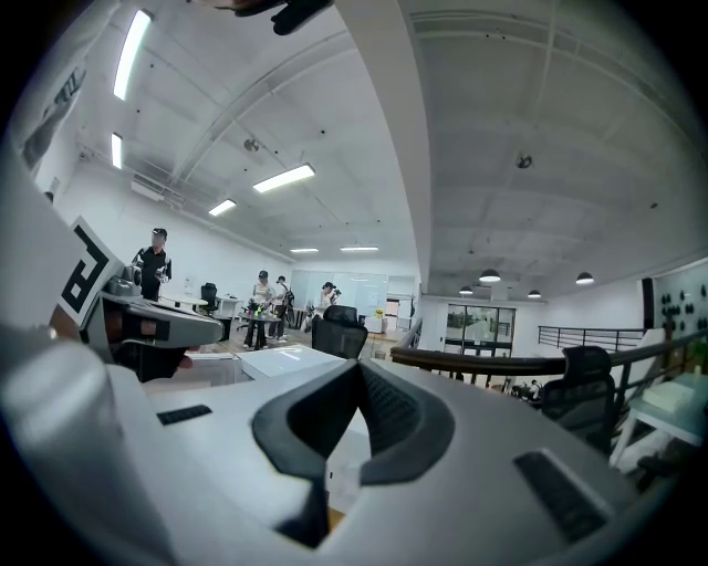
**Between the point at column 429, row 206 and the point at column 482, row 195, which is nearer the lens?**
The point at column 429, row 206

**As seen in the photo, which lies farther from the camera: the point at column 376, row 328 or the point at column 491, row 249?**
The point at column 491, row 249

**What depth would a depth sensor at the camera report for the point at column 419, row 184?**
1.14 m

